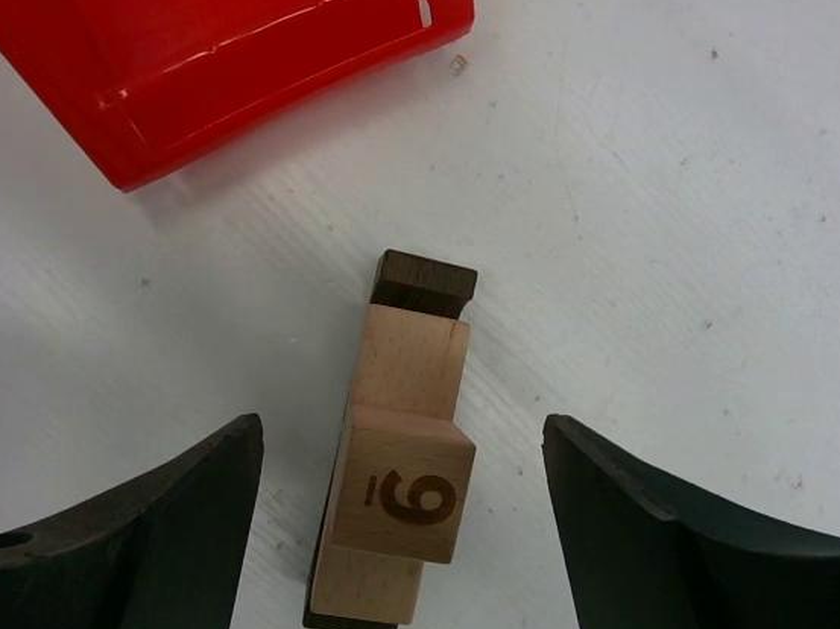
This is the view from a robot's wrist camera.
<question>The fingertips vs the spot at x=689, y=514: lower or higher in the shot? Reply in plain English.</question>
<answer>The fingertips are higher in the shot.</answer>
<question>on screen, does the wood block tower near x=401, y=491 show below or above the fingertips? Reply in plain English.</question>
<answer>In the image, the wood block tower near x=401, y=491 is below the fingertips.</answer>
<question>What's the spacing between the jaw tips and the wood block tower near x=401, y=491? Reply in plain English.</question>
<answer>Something like 0.8 in.</answer>
